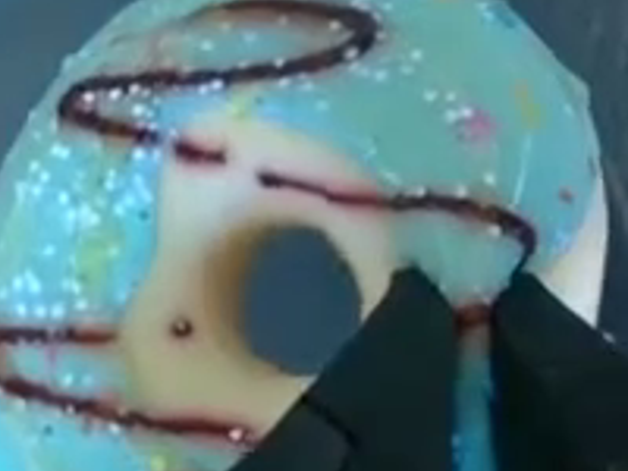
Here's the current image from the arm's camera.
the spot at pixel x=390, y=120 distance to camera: 0.110 meters
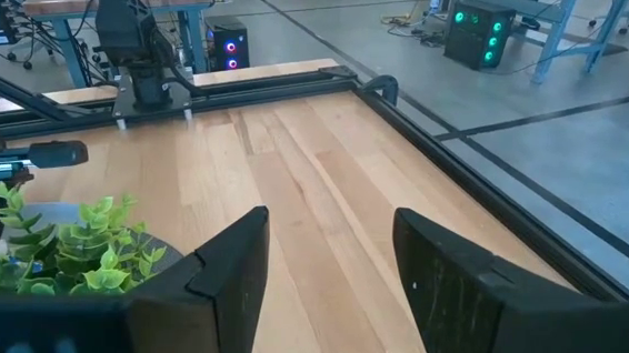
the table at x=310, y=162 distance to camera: 0.501 meters
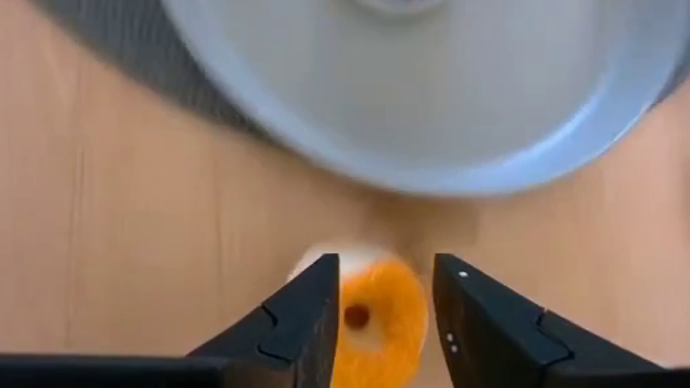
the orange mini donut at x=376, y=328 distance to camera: 0.130 meters
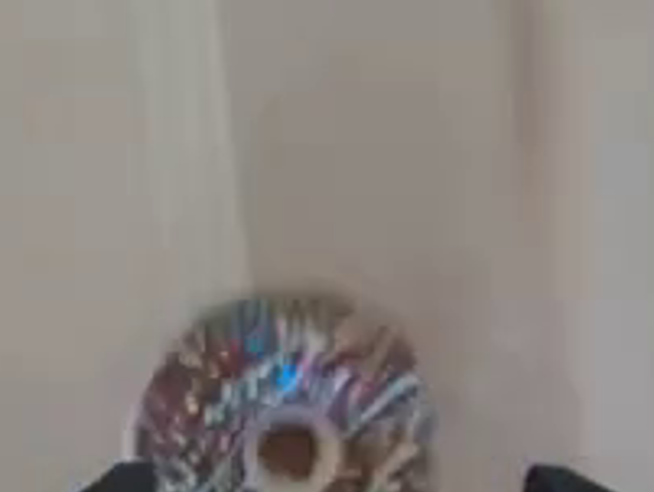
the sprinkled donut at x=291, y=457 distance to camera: 0.167 meters
